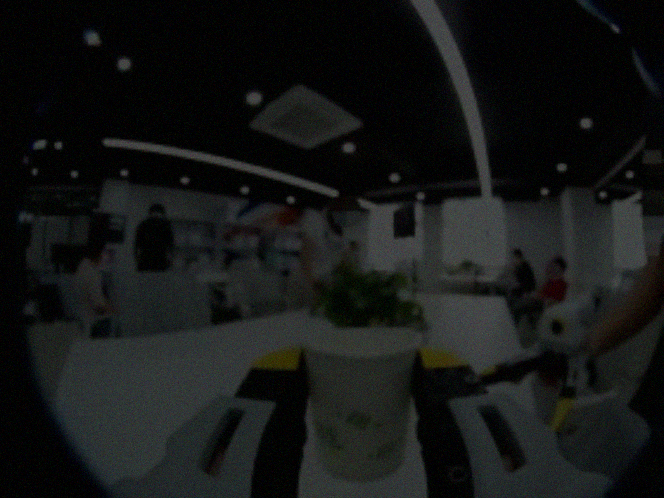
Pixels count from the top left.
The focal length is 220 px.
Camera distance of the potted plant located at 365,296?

0.7 metres

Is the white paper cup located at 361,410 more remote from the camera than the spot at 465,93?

no

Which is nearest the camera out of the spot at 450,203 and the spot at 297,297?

the spot at 297,297

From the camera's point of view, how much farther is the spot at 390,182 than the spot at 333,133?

2.8 metres

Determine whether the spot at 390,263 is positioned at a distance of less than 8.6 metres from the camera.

yes

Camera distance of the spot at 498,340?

0.7 metres

